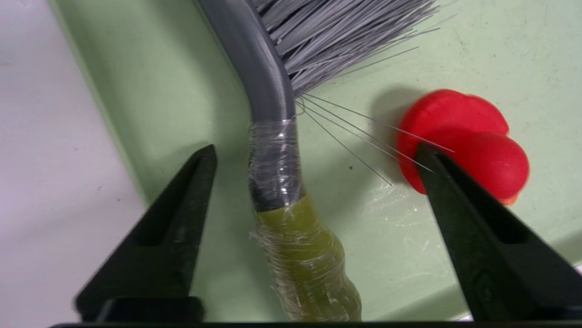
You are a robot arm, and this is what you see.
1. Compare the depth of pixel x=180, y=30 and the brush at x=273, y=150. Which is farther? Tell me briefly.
Given pixel x=180, y=30 and the brush at x=273, y=150, the farther one from the lens is pixel x=180, y=30.
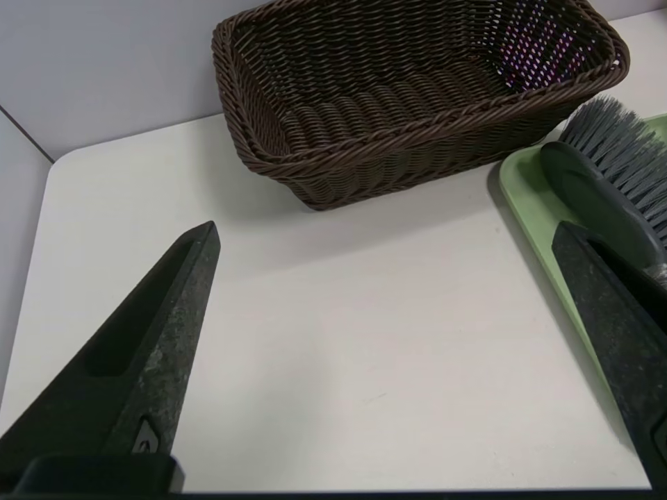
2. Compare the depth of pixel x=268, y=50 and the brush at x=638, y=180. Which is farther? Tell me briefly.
Given pixel x=268, y=50 and the brush at x=638, y=180, the farther one from the lens is pixel x=268, y=50.
